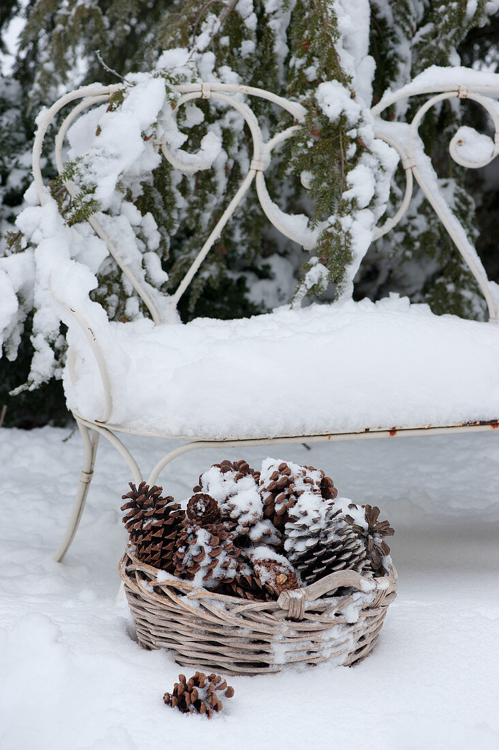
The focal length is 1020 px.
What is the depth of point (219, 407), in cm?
165.6
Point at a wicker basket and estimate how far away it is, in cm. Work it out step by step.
Location: (257, 622)
Edge pixels: (133, 615), (380, 624)
Span in the image = √((380 − 133)² + (624 − 615)²) = 247 px
Real span ≈ 34.4 cm
Depth = focal length × real span / span in the image = 1020 × 34.4 / 247 = 142.1 cm
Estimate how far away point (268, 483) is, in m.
1.516
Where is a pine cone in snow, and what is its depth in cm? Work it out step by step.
Location: (153, 525)
Edge pixels: (141, 481), (168, 571)
Span in the image = √((168 − 141)² + (571 − 481)²) = 94 px
Real span ≈ 13.9 cm
Depth = focal length × real span / span in the image = 1020 × 13.9 / 94 = 150.8 cm
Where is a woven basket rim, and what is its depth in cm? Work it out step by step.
Location: (208, 594)
Edge pixels: (122, 578), (395, 587)
Span in the image = √((395 − 122)² + (587 − 578)²) = 273 px
Real span ≈ 38.6 cm
Depth = focal length × real span / span in the image = 1020 × 38.6 / 273 = 144.2 cm
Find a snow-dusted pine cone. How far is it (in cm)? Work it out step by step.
Location: (321, 540)
Edge pixels: (293, 507), (358, 572)
Span in the image = √((358 − 293)² + (572 − 507)²) = 92 px
Real span ≈ 13.1 cm
Depth = focal length × real span / span in the image = 1020 × 13.1 / 92 = 145.2 cm
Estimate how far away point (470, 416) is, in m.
1.752
